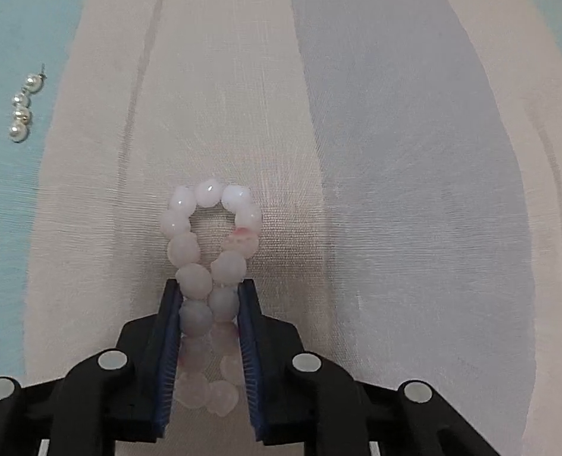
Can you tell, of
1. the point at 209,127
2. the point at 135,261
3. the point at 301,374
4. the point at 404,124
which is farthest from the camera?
the point at 404,124

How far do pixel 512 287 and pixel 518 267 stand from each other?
0.045 ft

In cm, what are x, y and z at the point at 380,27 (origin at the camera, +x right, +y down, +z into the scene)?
(7.4, -13.5, 22.0)

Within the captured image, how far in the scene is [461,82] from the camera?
0.720 feet

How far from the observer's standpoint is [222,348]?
0.118 metres

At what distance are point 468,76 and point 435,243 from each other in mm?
130

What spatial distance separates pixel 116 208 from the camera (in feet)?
0.535

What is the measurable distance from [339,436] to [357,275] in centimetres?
12.1

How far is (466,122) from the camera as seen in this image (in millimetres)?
211

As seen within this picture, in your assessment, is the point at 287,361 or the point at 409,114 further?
the point at 409,114

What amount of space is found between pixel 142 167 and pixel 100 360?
0.121 meters

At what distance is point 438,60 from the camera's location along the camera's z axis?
221 millimetres

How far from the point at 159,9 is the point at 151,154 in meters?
0.109

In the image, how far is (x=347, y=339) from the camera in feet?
0.549

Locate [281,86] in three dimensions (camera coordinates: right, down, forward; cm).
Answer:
(0.2, -7.8, 19.4)

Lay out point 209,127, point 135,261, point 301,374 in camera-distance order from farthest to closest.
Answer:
point 209,127, point 135,261, point 301,374

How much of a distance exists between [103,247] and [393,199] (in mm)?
148

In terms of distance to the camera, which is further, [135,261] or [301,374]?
[135,261]

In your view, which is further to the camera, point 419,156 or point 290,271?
point 419,156

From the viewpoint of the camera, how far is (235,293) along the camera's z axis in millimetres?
119

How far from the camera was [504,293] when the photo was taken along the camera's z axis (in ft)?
0.619

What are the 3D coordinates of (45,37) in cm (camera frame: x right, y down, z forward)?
(-15.1, -12.6, 18.1)

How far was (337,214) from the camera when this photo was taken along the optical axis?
179 mm
